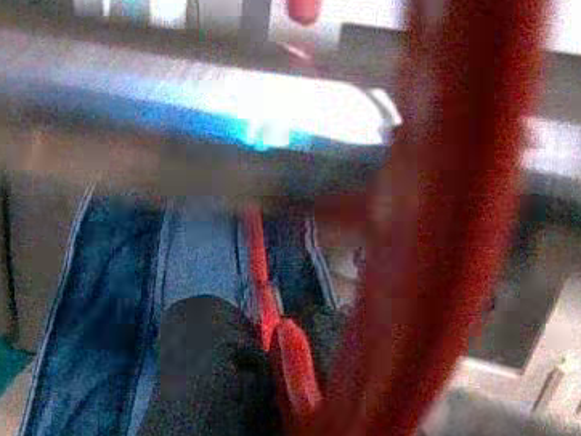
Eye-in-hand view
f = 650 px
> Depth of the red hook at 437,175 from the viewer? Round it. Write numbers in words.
seven centimetres
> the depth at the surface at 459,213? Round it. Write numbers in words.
seven centimetres
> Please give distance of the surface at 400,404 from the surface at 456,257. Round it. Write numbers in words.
two centimetres
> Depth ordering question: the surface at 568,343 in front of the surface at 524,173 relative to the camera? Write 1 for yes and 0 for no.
0
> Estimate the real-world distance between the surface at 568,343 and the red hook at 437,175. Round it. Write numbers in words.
sixty-three centimetres
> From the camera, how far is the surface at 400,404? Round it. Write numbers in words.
seven centimetres
